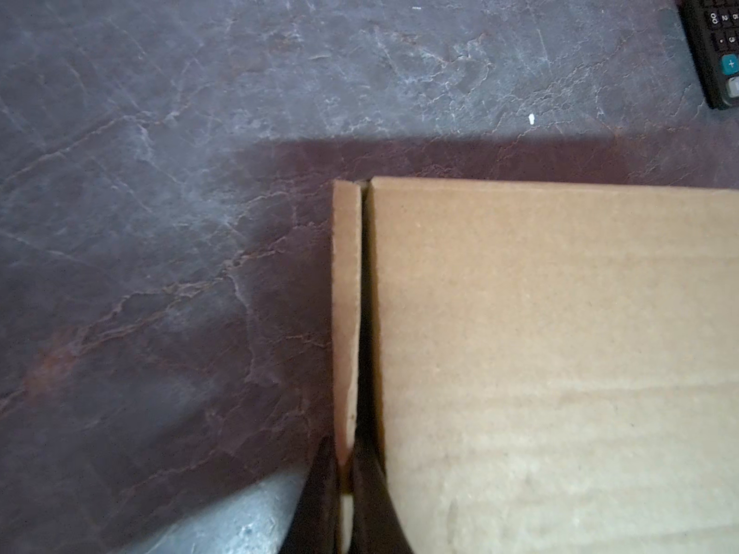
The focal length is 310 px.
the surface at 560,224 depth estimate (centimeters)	12.9
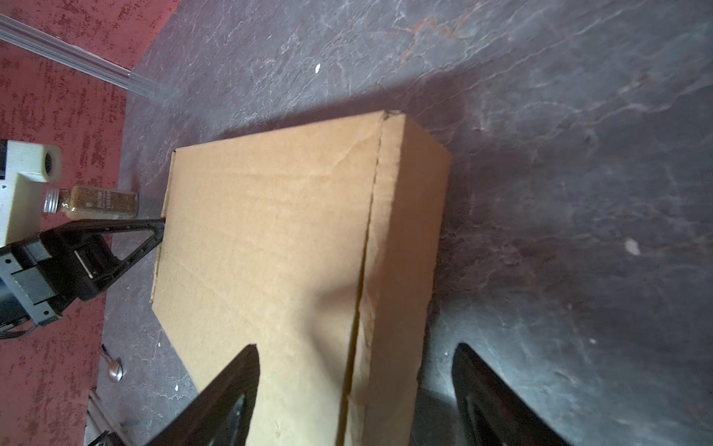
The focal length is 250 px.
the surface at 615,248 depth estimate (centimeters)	10.5
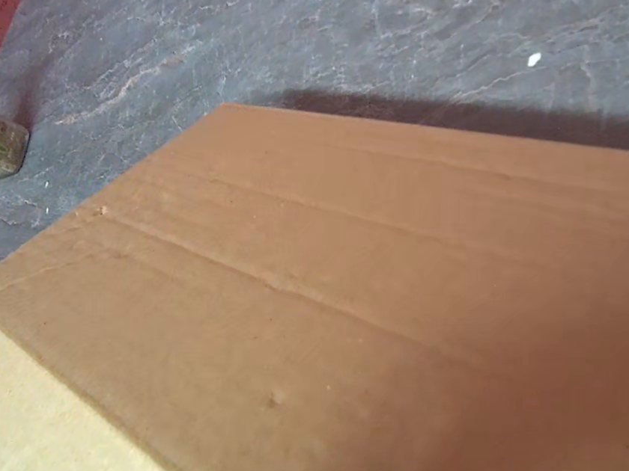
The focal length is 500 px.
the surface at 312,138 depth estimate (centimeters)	23.7
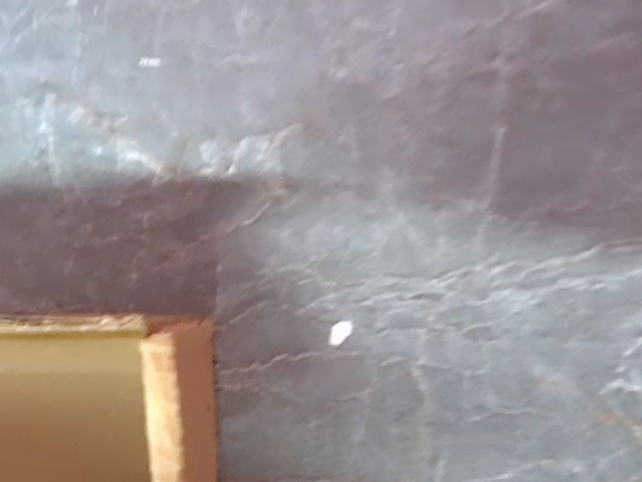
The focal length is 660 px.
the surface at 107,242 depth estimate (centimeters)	20.7
